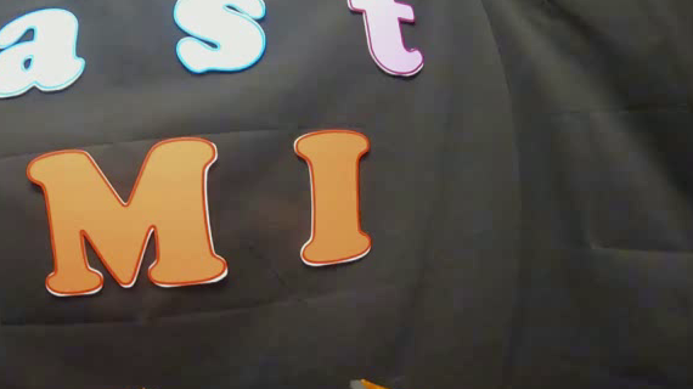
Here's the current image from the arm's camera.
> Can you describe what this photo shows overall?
Cut-out letters in rounded, bold lettering are set against a dark, wrinkled cloth-like backdrop. Orange capitals M and I are in the middle, with pale blue and pinkish-purple lowercase letters partly cut off along the top. A small bit of something orange-yellow pokes in at the bottom edge.
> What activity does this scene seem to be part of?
Arranging or handling letter cut-outs
> how much behind the spot at pixel (20, 334) is the spot at pixel (488, 96)
I need it in inches. A rough figure will do. Write numbers in words.
Twenty-two inches
> Does the spot at pixel (33, 125) appear closer to the camera than the black cloth wall @ (555, 207) in this picture? Return a boolean.
True
> What is the distance between the camera and the spot at pixel (255, 373)? I need it in inches. A rough figure will do. Write numbers in words.
Thirty inches
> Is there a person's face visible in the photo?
No, there isn't.
